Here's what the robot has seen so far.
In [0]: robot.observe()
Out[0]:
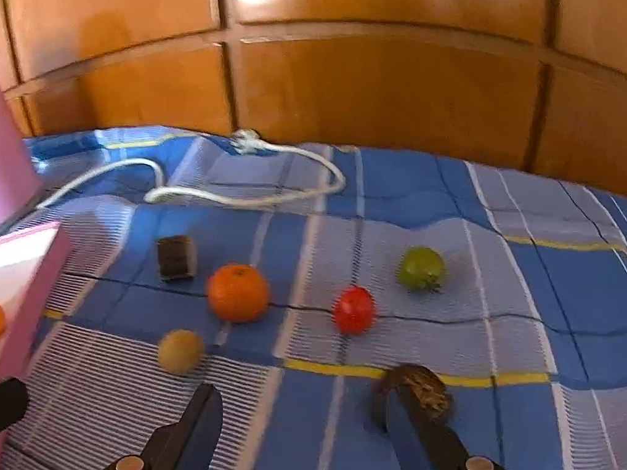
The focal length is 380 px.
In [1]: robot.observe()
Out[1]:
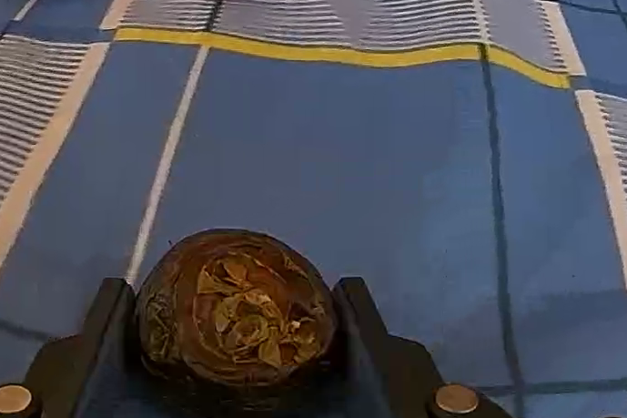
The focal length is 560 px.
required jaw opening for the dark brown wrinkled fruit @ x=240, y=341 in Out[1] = 0.040 m.
